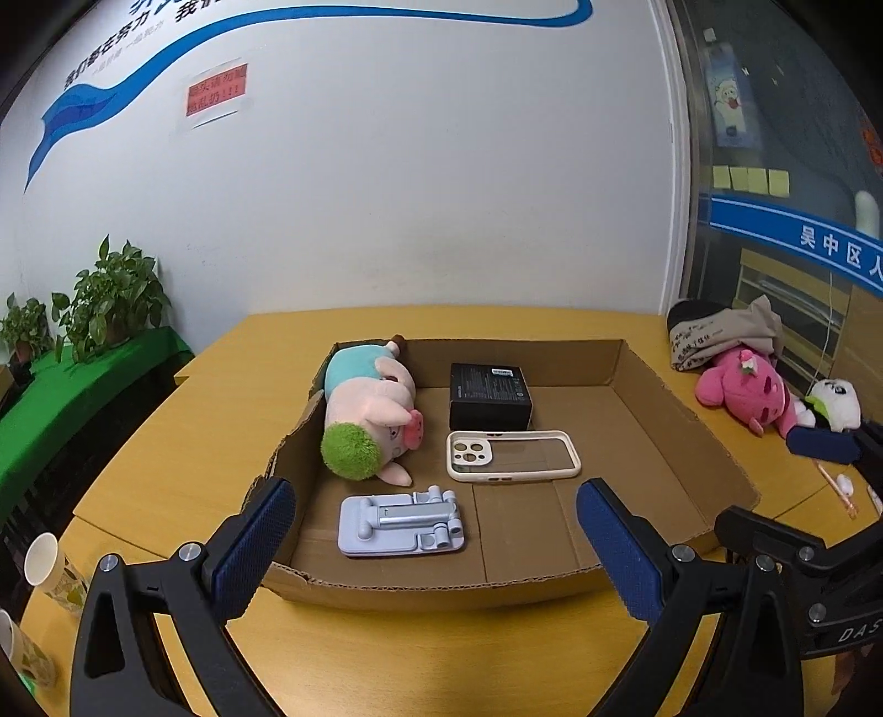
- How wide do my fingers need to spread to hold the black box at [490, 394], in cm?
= 10
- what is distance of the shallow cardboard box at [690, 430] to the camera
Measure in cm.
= 31
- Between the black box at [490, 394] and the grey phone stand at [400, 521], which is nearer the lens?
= grey phone stand
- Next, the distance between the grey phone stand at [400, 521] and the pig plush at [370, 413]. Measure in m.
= 0.10
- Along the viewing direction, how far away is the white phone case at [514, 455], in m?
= 0.38
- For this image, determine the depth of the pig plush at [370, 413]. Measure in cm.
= 31
